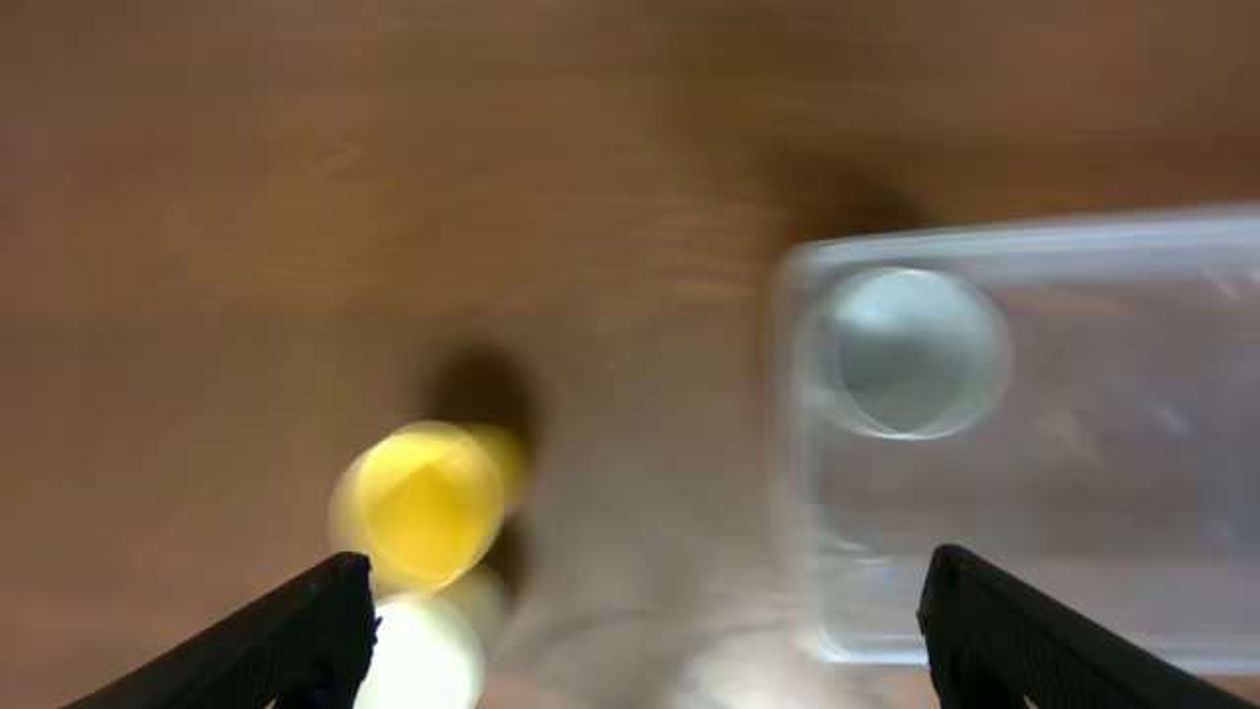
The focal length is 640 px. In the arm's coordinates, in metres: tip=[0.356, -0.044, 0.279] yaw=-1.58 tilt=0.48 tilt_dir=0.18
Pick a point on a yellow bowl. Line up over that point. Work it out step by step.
Yellow bowl: pixel (426, 493)
Where the gripper would land: (679, 418)
Offset right in the image ≈ -0.126 m
Offset up in the image ≈ -0.033 m
Image right, in the arm's axes = (cos(yaw), sin(yaw)) = (cos(-1.58), sin(-1.58)) = (-0.009, -1.000)
Image up, in the arm's axes = (-sin(yaw), cos(yaw)) = (1.000, -0.009)
Move = offset right * image right + offset up * image up = -0.126 * (-0.009, -1.000) + (-0.033) * (1.000, -0.009) = (-0.032, 0.126) m
Goal = tip + move = (0.356, -0.044) + (-0.032, 0.126) = (0.324, 0.082) m
Length of the move = sqrt((-0.032)^2 + 0.126^2) = 0.130 m
Lined up before the move (within 0.02 m)? 0.130 >= 0.02, so no
